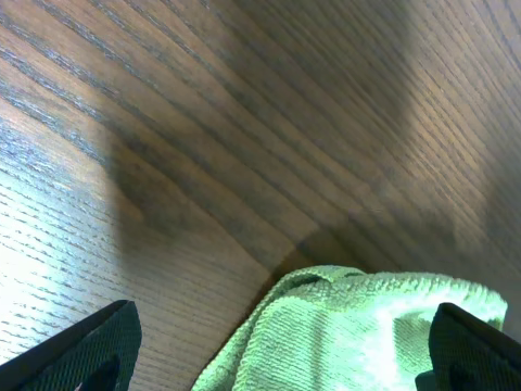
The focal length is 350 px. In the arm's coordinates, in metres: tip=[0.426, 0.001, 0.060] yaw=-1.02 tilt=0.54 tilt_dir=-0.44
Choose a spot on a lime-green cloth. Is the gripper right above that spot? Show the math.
Lime-green cloth: at (333, 335)
Where the gripper would land: (208, 246)
Offset right in the picture ≈ 0.057 m
Offset up in the picture ≈ -0.048 m
Picture right, in the arm's axes = (cos(yaw), sin(yaw)) = (cos(-1.02), sin(-1.02)) = (0.523, -0.852)
Picture up, in the arm's axes = (-sin(yaw), cos(yaw)) = (0.852, 0.523)
Move = offset right × picture right + offset up × picture up = 0.057 × (0.523, -0.852) + (-0.048) × (0.852, 0.523) = (-0.011, -0.074) m
Target = tip + move = (0.426, 0.001) + (-0.011, -0.074) = (0.415, -0.073) m
Length of the move = √((-0.011)² + (-0.074)²) = 0.075 m
Lined up (within 0.02 m)? 0.075 ≥ 0.02, so no
